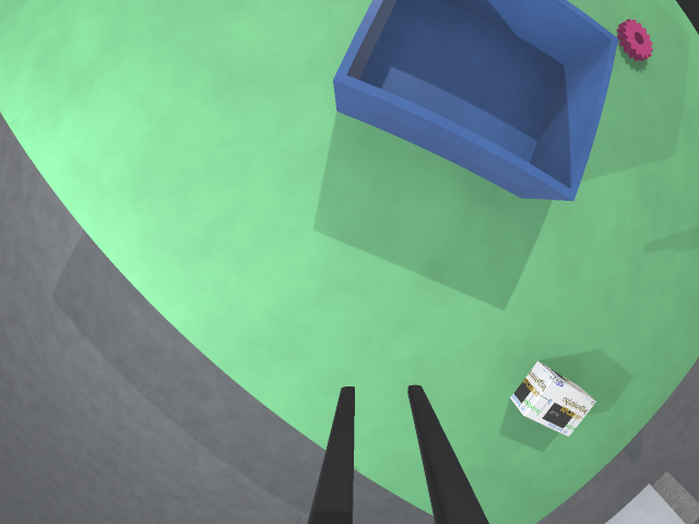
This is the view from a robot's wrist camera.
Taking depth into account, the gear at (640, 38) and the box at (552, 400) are 33.7 cm apart.
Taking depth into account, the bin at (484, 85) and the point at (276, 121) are 15.1 cm apart.
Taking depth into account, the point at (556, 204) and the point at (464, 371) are 15.1 cm apart.
